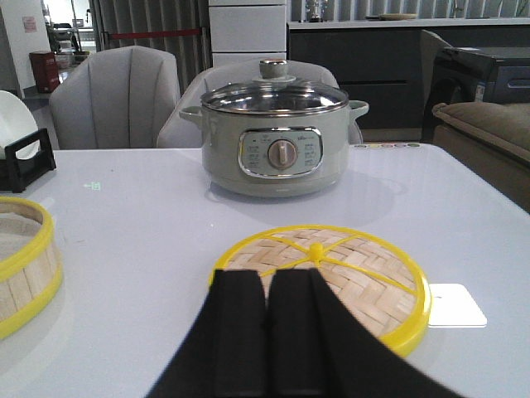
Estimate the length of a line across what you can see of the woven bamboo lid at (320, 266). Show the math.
True span ≈ 20.8 cm
Edges: (251, 236), (428, 313)
Apparent span = √((428 − 251)² + (313 − 236)²) = 193 px
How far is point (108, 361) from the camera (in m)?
0.343
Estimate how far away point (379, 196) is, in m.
0.640
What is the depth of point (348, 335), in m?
0.085
